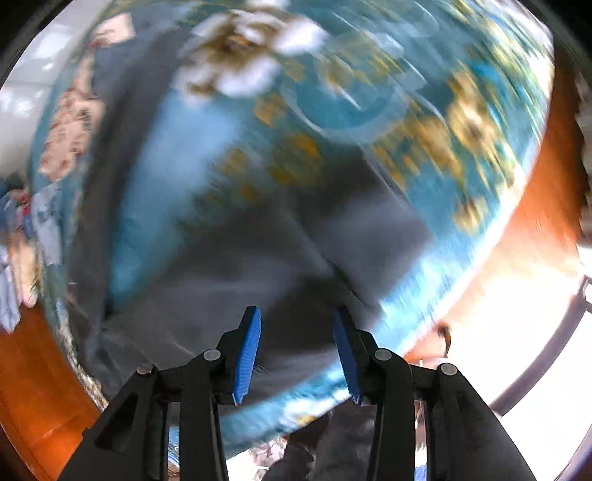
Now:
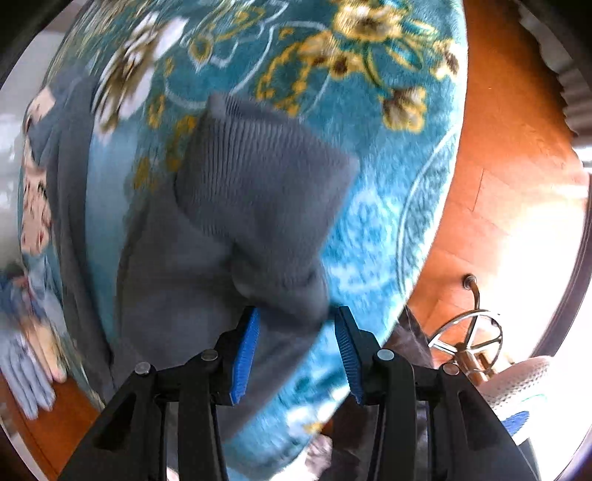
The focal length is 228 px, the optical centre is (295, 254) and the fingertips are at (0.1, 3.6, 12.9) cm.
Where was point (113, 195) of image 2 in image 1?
[185, 165]
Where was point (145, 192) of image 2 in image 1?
[233, 181]
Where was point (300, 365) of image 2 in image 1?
[325, 366]
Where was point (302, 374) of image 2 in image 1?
[322, 373]
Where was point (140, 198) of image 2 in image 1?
[223, 184]
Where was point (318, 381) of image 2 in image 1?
[330, 381]
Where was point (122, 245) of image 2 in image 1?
[182, 217]
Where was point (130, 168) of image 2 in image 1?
[219, 149]
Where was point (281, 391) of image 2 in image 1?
[296, 385]
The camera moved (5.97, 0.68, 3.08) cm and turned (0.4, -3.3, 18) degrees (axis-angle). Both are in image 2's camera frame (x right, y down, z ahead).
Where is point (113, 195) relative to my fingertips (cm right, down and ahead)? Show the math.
Same point in image 1: (185, 165)
Lens distortion: too large to triangulate
Estimated depth: about 15.8 cm
Right of the camera: about -17.3 cm
Down from the camera: about -5.5 cm
Offset = (right, down, depth) - fingertips = (-17.3, -5.5, 15.8) - (0.1, 3.6, 12.9) = (-17.4, -9.1, 2.9) cm
Would the fingertips close on that exact spot? no
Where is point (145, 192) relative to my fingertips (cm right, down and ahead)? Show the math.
Same point in image 1: (233, 181)
Lens distortion: too large to triangulate
Estimated depth: about 14.3 cm
Right of the camera: about -11.6 cm
Down from the camera: about -4.8 cm
Offset = (right, down, depth) - fingertips = (-11.6, -4.8, 14.3) - (0.1, 3.6, 12.9) = (-11.7, -8.4, 1.4) cm
Would the fingertips close on that exact spot? no
